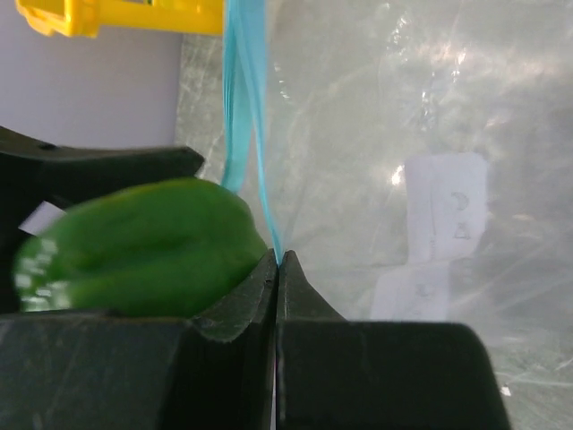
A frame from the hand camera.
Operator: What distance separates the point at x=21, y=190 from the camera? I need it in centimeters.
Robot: 17.4cm from the camera.
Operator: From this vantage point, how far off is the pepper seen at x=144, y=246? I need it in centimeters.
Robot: It's 12.2cm away.
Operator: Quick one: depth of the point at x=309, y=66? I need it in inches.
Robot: It's 16.7in away.
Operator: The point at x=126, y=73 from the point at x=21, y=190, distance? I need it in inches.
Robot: roughly 21.8in
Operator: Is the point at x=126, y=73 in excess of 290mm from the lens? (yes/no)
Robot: yes
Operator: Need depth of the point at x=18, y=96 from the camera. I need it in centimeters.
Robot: The point at x=18, y=96 sits about 55.6cm away.
